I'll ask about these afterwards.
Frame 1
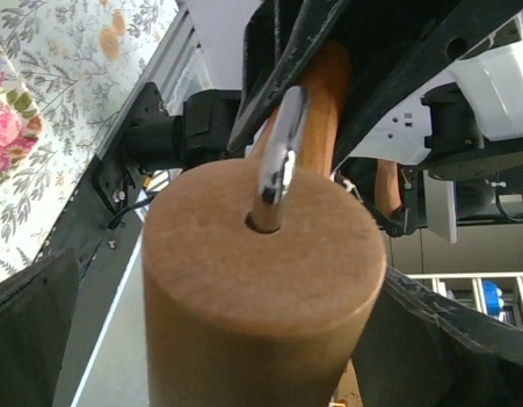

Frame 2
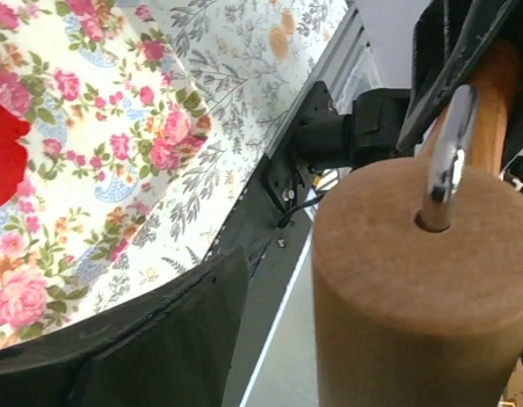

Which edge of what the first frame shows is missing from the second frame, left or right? right
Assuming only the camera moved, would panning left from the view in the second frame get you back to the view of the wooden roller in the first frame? no
